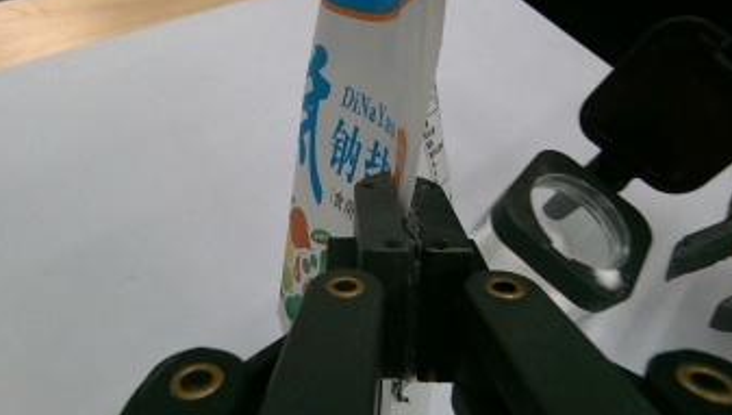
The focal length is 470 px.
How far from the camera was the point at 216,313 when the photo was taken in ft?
0.77

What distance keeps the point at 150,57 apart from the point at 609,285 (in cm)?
31.2

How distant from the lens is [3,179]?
0.24 metres

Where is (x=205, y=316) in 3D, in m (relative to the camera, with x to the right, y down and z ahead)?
(-0.080, 0.054, 0.232)

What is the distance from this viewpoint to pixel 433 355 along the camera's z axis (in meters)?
0.09

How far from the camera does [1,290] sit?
0.681 ft

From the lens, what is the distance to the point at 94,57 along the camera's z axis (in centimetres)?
30.3

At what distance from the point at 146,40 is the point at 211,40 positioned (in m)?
0.05

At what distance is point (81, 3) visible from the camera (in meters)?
0.36

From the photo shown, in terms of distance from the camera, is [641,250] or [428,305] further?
[641,250]

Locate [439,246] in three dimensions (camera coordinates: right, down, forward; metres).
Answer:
(0.013, 0.007, 0.087)

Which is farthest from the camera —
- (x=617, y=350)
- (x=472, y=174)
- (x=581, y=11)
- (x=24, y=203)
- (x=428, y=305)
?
(x=581, y=11)

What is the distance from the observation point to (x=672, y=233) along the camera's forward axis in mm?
393

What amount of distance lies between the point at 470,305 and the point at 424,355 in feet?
0.06

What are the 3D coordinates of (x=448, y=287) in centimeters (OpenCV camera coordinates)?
(1.5, 1.4, 8.4)

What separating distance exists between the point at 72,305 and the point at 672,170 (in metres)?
0.31

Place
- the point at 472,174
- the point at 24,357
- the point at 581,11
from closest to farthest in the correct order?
the point at 24,357, the point at 472,174, the point at 581,11

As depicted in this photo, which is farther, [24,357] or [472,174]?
[472,174]

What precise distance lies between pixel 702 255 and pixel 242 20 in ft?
1.16

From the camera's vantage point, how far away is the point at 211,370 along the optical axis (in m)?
0.06

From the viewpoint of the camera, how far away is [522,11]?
0.54 metres

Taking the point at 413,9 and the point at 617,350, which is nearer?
the point at 413,9

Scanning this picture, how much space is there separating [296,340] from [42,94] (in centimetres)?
29.4
